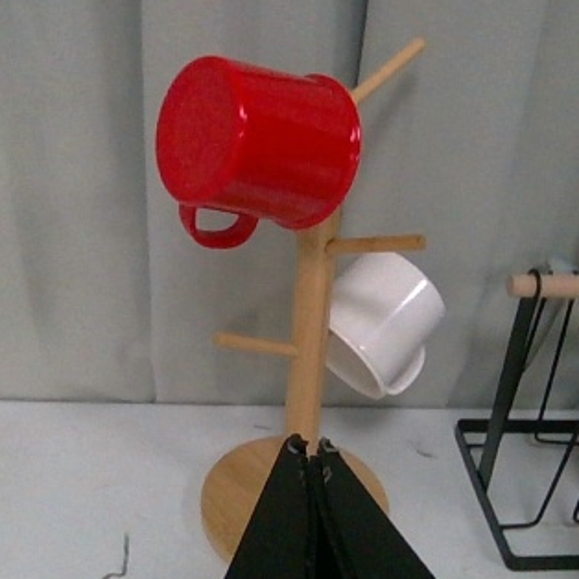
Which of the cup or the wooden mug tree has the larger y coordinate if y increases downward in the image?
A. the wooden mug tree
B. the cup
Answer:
A
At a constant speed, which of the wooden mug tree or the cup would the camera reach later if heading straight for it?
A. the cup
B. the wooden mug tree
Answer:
B
